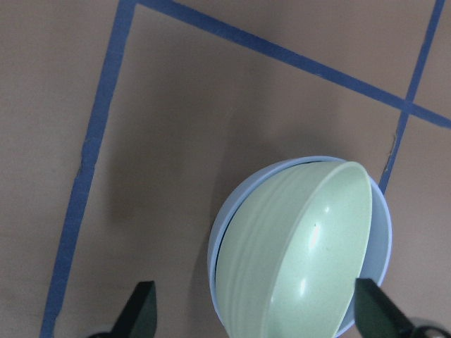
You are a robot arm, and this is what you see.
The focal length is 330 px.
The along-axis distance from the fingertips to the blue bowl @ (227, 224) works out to 3.0 cm.
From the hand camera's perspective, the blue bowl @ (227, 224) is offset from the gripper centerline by 2.3 cm up.
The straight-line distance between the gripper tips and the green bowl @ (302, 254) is 10.4 cm.
